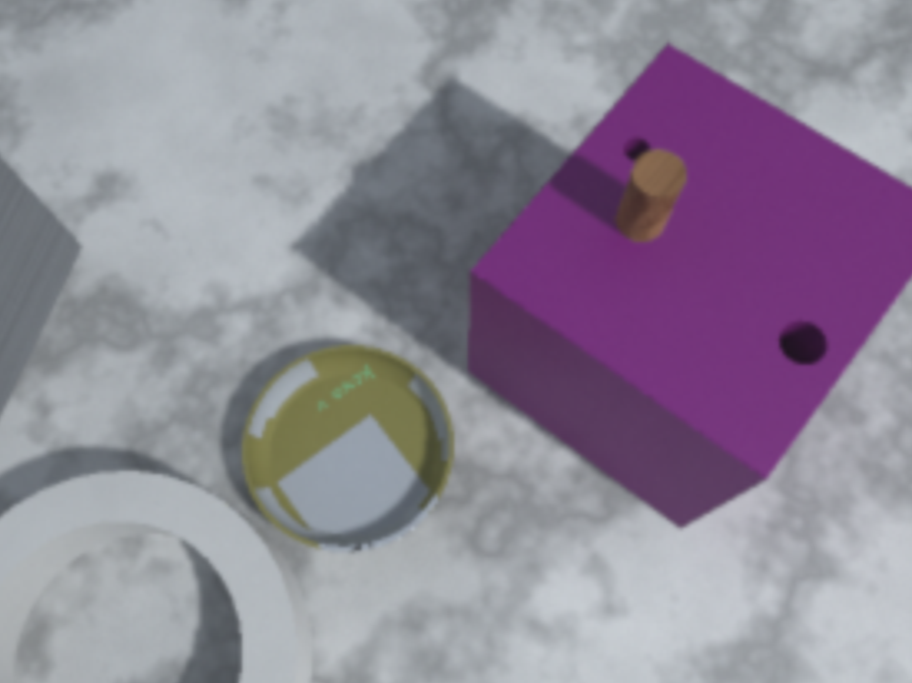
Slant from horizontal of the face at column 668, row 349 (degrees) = 0
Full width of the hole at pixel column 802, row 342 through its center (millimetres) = 11
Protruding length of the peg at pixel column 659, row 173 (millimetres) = 20
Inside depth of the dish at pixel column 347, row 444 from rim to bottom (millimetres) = 9
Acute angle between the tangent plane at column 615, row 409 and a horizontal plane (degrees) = 90
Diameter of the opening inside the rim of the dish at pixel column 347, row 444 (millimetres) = 61
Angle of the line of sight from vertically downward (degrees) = 22
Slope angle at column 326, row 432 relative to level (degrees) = 0
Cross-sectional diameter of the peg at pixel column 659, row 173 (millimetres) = 12
